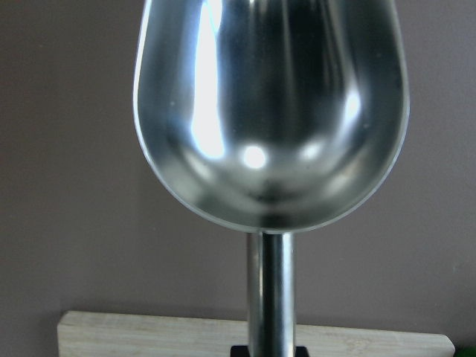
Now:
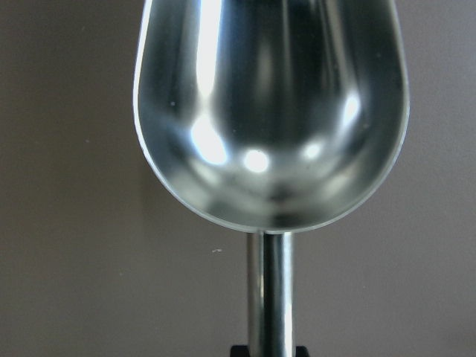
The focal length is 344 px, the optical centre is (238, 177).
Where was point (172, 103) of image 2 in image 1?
moved
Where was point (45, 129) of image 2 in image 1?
[108, 110]
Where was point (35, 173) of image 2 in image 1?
[96, 144]
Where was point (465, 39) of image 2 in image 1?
[452, 71]
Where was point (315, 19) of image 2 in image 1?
moved
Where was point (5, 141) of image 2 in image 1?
[75, 117]
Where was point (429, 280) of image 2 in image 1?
[396, 259]
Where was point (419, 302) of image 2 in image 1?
[385, 275]
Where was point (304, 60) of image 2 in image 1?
moved
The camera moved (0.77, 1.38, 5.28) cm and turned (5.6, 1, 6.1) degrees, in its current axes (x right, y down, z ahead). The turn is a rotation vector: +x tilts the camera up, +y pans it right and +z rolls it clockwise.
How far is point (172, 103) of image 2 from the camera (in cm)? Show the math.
In image 1: it moved, so can't triangulate
Depth ≈ 13.4 cm
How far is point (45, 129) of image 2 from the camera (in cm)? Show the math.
In image 1: (108, 110)
Lens distortion: small
Corrected for the turn = (108, 110) rotated by (-5.6, -1, -6.1) degrees = (98, 158)
Shift in x = 98 - 45 = 53 px
Pixels from centre = 98 - 238 = -140 px
Depth = (focal length * move right - pixels from centre * move ahead) / shift = (344 * 0.77 - (-140) * 5.28) / 53 = (264.88 - (-739.2)) / 53 = 1004.08 / 53 = 18.9 cm
